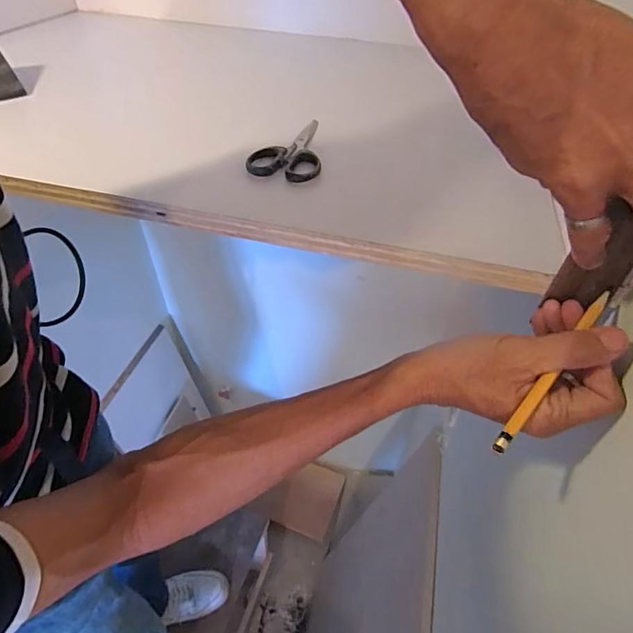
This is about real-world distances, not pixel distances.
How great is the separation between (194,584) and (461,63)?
3.958 feet

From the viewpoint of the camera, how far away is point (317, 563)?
1.499 metres

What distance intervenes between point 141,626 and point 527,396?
0.651 meters

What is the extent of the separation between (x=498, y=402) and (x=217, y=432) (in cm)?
20.2

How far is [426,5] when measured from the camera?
204 millimetres

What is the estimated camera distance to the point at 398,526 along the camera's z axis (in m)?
1.425

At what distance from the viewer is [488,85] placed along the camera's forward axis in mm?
209

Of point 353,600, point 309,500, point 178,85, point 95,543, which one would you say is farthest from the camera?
point 309,500

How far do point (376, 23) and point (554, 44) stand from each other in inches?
22.68

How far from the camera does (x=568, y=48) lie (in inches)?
7.51

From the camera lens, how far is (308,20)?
69.1 centimetres

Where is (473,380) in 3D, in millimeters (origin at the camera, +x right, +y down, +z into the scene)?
(102, 41, 280)

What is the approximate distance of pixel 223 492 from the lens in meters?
0.314

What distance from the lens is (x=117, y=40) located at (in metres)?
0.776

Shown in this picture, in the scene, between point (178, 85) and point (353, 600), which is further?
point (353, 600)

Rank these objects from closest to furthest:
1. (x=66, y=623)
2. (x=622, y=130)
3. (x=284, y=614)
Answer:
1. (x=622, y=130)
2. (x=66, y=623)
3. (x=284, y=614)

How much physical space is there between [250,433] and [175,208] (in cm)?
18.3

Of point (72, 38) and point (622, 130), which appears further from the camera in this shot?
point (72, 38)

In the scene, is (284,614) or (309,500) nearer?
(284,614)

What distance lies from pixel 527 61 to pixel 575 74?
0.021 m

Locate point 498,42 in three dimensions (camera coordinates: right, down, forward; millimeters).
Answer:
(84, -127, 199)

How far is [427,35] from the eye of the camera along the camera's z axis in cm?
21.2

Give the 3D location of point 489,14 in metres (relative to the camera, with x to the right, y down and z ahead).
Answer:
(0.079, -0.138, 0.196)
